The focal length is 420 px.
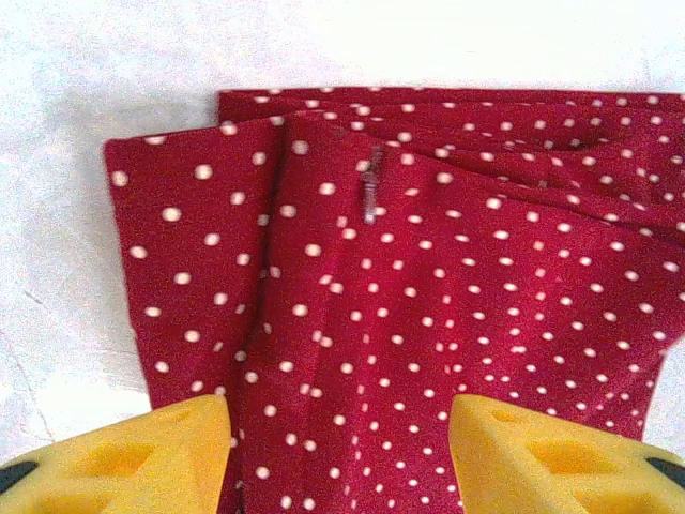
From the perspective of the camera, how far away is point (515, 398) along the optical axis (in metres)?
0.179

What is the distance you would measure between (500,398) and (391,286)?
82 millimetres

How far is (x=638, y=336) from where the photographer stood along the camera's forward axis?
0.520 ft

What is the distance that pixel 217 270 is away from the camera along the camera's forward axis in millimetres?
107

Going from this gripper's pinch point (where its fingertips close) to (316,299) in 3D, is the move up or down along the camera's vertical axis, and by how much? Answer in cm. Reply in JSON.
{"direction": "up", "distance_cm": 2.4}

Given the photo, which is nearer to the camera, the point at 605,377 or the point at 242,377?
the point at 242,377

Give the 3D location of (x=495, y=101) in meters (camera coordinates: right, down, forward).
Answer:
(0.059, -0.059, 0.155)

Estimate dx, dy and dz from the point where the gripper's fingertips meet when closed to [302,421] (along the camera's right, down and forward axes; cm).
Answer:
(-1.1, 1.3, 3.1)

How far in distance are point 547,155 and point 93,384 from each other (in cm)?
16.7

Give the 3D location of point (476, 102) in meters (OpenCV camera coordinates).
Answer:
(0.051, -0.056, 0.151)

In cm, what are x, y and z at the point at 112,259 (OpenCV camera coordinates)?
(-6.5, 0.0, 12.1)

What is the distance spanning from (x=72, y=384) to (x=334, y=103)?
0.384 ft

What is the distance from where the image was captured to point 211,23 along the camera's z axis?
0.116m

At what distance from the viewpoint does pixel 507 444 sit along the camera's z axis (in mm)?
67

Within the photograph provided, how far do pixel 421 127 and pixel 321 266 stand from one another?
0.061 metres

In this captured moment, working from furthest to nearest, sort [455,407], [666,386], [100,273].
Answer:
[666,386]
[100,273]
[455,407]

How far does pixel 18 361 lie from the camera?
11.8cm

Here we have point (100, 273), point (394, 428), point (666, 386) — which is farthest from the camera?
point (666, 386)

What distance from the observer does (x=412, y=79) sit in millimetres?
146

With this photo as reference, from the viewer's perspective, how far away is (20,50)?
10.0 centimetres

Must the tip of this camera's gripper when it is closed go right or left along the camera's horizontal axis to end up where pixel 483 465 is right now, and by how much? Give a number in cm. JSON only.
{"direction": "right", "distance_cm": 2.6}

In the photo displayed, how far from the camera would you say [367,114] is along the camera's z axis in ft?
0.439

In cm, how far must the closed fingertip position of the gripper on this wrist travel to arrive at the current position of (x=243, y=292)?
4.2

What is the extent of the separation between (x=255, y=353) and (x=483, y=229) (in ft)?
0.271

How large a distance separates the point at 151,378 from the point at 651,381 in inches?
9.26
